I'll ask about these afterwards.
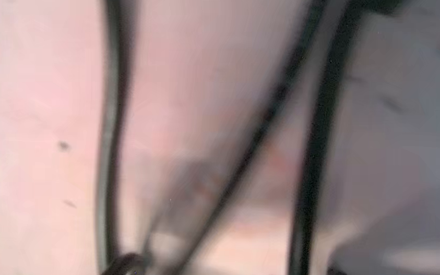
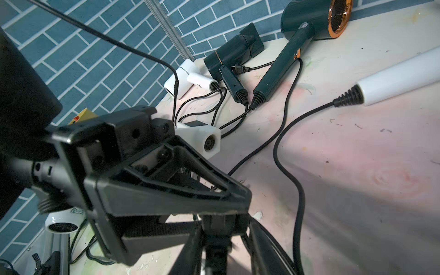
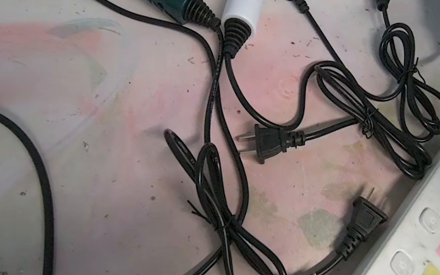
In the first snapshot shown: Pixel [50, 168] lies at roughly 11.9 cm from the camera.
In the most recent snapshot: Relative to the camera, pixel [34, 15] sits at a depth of 32.6 cm.
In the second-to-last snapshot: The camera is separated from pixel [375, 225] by 14.0 cm.
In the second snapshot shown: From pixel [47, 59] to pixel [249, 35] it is 57.7 cm.
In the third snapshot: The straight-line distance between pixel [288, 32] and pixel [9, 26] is 22.8 cm.
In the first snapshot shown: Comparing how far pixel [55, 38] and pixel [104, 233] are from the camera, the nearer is pixel [55, 38].
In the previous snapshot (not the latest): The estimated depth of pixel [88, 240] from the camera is 35.7 cm.
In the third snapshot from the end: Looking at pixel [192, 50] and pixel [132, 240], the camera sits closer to pixel [192, 50].
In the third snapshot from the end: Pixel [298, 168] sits 8.9 cm from the camera.
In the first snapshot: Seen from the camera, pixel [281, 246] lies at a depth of 10.1 cm.
